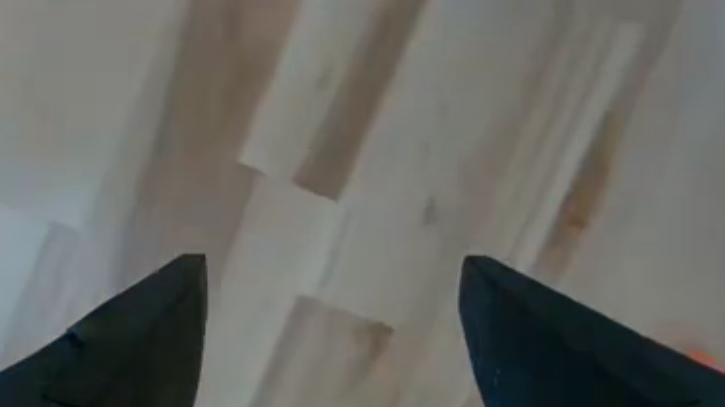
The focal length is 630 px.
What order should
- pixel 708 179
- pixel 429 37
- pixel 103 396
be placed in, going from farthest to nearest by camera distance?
pixel 708 179 > pixel 429 37 > pixel 103 396

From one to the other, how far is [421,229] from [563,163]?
2.61 inches

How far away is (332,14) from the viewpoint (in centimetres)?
23.8

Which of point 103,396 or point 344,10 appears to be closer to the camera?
point 103,396

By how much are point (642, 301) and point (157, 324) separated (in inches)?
10.58

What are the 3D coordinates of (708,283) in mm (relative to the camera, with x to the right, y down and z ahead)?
(155, 36, 304)

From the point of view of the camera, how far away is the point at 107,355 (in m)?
0.07

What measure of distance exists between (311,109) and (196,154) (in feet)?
0.16

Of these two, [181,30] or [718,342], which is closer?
[181,30]

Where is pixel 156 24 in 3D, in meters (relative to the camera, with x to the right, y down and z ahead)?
(-0.076, -0.066, 0.222)

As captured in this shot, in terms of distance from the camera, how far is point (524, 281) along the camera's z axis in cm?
10.0

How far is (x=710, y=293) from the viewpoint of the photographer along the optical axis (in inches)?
12.02

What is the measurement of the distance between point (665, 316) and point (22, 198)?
0.28m

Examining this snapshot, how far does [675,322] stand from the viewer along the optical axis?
11.96 inches

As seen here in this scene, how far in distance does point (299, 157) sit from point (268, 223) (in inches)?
1.13

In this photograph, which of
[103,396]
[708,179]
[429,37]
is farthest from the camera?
[708,179]

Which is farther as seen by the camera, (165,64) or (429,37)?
(429,37)

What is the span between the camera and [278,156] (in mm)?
243

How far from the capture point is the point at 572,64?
10.49 inches

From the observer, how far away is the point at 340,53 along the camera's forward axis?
0.792 ft

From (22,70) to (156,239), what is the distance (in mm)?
79

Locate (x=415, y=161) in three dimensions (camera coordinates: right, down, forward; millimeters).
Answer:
(20, -17, 257)

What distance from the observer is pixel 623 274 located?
0.29m
